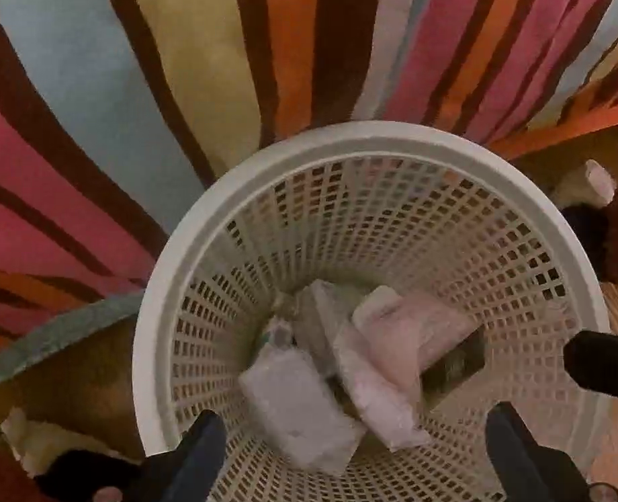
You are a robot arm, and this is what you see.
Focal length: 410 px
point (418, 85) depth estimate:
18.8 cm
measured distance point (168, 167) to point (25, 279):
9.5 cm
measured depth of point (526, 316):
24.2 cm
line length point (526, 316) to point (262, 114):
20.4 cm
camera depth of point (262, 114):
16.4 cm
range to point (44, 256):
16.6 cm
